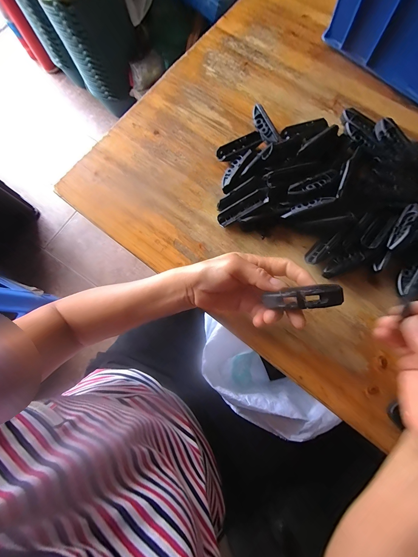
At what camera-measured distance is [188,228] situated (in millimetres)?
347

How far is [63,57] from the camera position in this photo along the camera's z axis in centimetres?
124.5

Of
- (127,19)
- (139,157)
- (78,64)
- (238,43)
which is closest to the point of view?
(139,157)

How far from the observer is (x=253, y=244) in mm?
343

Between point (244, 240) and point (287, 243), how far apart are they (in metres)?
0.060

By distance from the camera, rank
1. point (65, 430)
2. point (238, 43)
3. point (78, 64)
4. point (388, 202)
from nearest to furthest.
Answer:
point (65, 430) < point (388, 202) < point (238, 43) < point (78, 64)

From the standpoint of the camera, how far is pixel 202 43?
0.423 meters

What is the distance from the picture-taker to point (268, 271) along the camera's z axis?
0.863ft

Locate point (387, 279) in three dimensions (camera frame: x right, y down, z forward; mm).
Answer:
(227, 1, 311)

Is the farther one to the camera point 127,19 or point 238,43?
point 127,19

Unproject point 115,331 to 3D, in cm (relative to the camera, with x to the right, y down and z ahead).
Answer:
(-12.6, 7.2, 32.8)

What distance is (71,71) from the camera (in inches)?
52.15

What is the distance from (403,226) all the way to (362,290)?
9.2 centimetres

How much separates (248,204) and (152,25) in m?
1.229

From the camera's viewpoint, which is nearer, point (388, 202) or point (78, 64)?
point (388, 202)

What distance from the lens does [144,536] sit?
189 millimetres

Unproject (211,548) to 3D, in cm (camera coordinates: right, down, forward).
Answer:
(0.2, 27.4, 24.7)

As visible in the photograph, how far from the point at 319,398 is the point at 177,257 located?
0.254 metres

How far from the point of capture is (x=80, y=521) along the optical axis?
0.566 ft

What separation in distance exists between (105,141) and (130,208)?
125 mm

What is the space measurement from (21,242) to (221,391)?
1410mm

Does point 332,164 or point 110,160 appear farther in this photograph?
point 110,160

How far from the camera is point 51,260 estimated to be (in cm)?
117.9
